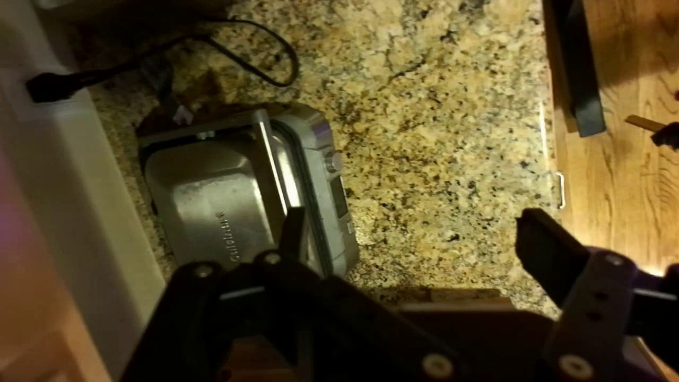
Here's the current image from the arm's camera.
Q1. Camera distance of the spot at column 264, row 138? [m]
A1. 0.453 m.

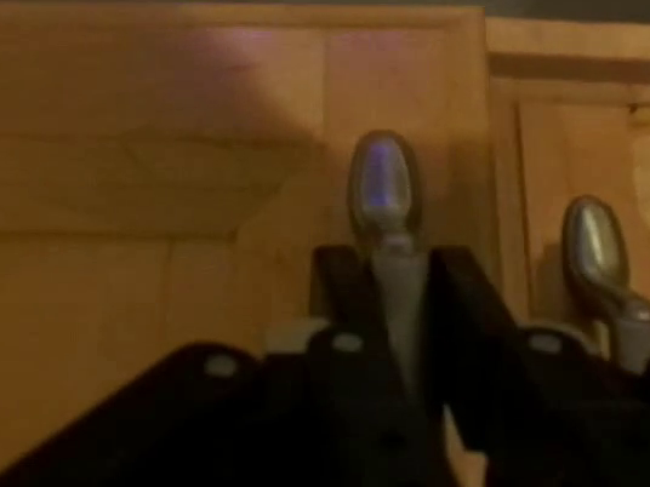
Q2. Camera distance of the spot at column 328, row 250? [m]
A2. 0.165 m.

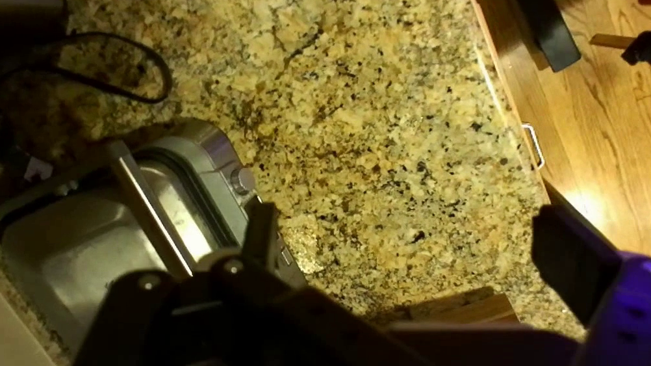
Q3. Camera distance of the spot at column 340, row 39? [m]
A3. 0.563 m.

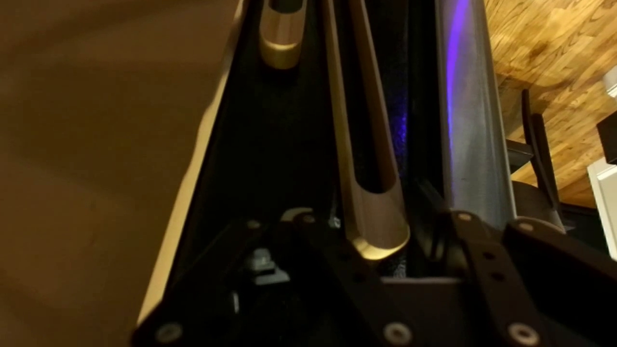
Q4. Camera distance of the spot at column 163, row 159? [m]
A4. 0.164 m.

